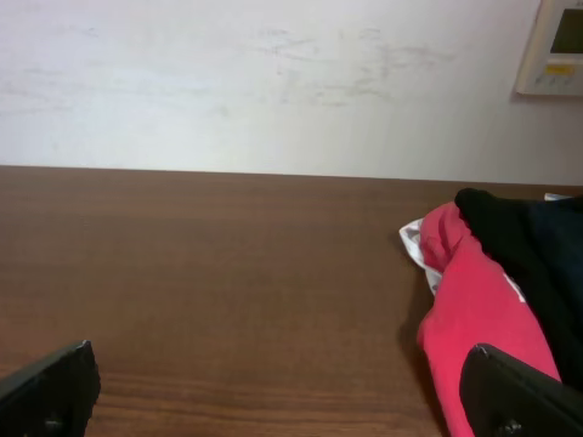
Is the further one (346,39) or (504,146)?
(504,146)

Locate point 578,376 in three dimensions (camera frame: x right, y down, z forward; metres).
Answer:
(0.203, 0.112, 0.283)

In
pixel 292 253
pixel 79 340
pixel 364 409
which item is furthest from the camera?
pixel 292 253

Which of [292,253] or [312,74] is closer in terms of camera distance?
[292,253]

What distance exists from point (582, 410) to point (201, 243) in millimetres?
414

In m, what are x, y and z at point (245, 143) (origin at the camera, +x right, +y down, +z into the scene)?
(-0.071, -0.115, 0.605)

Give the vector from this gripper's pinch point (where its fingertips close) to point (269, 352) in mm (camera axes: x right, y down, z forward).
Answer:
(-15, 73, 220)

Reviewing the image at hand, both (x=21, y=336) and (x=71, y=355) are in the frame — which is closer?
(x=71, y=355)

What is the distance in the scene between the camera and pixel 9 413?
63 millimetres

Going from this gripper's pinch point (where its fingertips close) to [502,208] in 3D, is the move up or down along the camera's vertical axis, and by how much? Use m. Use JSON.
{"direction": "up", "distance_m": 0.047}

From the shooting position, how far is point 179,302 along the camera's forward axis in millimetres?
361

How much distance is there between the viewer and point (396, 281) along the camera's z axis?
406mm

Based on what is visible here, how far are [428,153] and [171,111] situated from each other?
39.8 centimetres

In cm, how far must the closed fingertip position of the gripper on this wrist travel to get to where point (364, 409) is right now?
21.3

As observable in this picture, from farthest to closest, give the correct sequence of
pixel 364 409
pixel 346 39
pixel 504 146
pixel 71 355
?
pixel 504 146 → pixel 346 39 → pixel 364 409 → pixel 71 355

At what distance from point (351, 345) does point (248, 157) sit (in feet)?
1.215

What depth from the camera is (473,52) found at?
0.554 m

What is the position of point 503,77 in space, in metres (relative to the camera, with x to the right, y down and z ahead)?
(0.304, -0.204, 0.571)

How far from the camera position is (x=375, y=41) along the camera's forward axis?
543 millimetres

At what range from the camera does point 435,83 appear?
572 millimetres

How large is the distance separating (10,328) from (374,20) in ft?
1.780

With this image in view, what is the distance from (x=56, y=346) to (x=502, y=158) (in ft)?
2.114

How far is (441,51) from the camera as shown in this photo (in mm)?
552

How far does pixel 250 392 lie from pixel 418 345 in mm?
145

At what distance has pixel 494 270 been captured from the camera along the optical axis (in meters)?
0.372

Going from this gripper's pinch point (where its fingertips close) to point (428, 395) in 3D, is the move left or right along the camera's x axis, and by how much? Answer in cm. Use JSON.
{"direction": "right", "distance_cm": 10.2}

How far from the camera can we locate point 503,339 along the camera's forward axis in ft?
1.007
